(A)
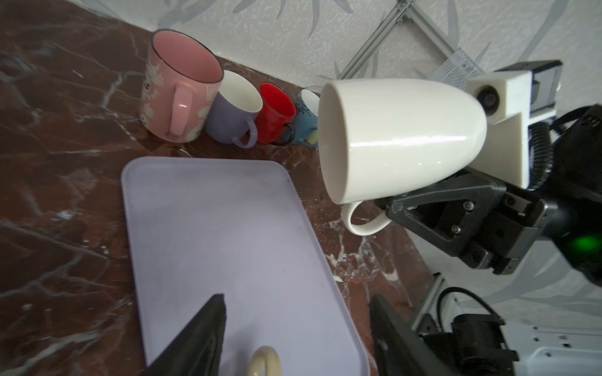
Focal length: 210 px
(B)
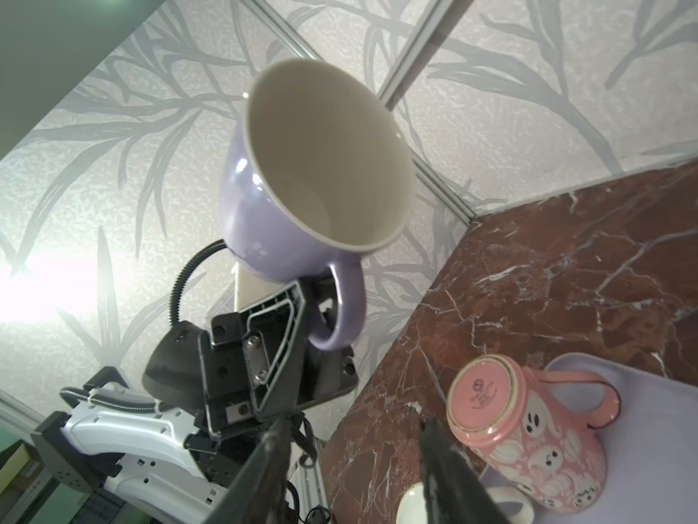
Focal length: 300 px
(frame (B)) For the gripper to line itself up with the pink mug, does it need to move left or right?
right
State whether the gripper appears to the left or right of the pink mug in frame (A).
right
